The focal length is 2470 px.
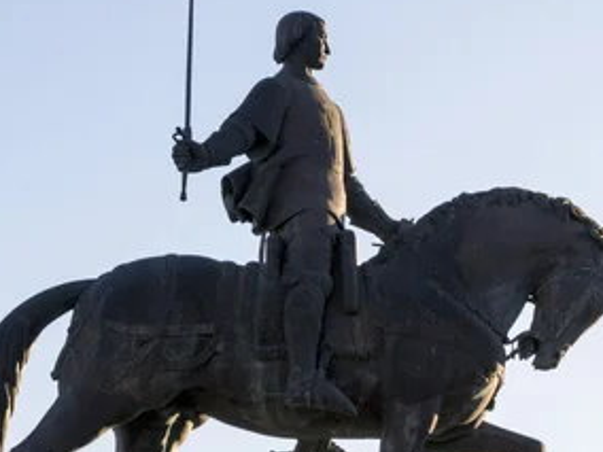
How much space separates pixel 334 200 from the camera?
60.9ft

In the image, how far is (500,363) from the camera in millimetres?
18183

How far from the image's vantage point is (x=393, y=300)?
18.0 meters

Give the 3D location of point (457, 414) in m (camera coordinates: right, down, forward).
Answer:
(1.14, 1.39, 18.09)

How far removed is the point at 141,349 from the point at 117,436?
101 centimetres

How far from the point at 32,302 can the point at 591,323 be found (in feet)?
13.7

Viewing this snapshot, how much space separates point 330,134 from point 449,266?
4.67ft

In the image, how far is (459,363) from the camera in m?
17.9

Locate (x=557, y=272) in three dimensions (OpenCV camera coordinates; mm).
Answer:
(1900, 347, 18360)

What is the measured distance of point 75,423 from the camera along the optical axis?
1792cm

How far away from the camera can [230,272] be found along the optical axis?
18.3m

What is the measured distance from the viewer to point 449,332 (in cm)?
1799

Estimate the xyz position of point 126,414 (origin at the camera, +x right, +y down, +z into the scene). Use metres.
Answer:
(-1.28, 1.38, 18.02)

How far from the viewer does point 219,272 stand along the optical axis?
18270 millimetres

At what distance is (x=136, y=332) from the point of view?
59.0 feet

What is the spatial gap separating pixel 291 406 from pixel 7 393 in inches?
85.1

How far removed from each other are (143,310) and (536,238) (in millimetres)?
2968

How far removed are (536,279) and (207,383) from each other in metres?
2.59
